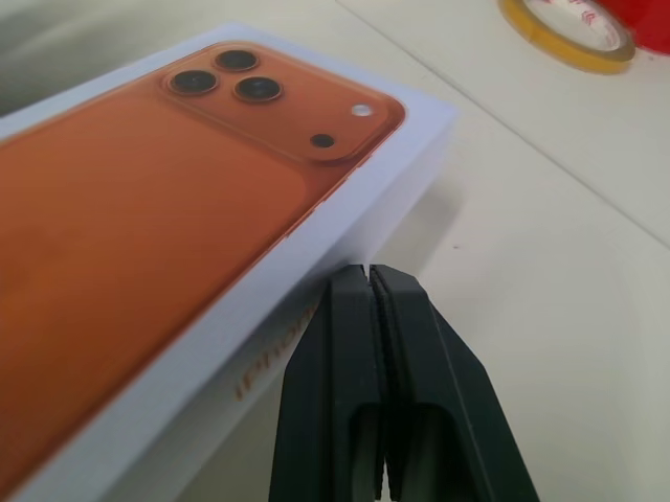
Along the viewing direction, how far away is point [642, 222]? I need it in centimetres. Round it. 20cm.
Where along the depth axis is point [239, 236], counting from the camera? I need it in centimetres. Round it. 9cm.
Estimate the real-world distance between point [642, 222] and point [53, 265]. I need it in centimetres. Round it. 23cm.
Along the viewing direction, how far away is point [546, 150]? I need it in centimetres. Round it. 21cm.
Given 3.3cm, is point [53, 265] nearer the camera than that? No.
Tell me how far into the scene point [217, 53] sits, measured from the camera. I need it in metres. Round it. 0.13m.
